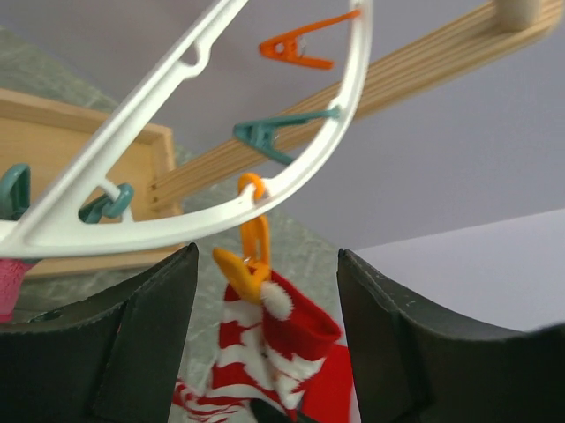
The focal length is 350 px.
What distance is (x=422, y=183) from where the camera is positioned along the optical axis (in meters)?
0.75

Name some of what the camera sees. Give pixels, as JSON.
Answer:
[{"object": "orange clip", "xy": [251, 257]}, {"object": "hanger", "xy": [177, 221]}]

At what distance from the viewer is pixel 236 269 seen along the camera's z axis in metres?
0.17

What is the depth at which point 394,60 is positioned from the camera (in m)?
0.33

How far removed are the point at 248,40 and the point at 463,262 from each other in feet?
2.37

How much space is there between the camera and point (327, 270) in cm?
101.0

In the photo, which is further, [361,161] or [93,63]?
[361,161]

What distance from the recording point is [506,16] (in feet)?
0.85

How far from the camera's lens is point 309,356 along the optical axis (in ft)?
0.62

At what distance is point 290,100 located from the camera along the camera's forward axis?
58.7 cm

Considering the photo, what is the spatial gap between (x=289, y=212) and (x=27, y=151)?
1.920 feet

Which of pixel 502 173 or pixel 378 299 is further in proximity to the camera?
pixel 502 173

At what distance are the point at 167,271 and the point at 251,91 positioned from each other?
517 millimetres

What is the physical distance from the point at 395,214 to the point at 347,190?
0.525 ft

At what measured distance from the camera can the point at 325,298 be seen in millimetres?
964

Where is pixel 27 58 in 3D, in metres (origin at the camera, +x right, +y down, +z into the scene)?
(-0.377, -0.231, 0.508)

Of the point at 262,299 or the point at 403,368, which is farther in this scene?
the point at 262,299

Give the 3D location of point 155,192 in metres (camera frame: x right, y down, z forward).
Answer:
(-0.214, -0.036, 0.588)
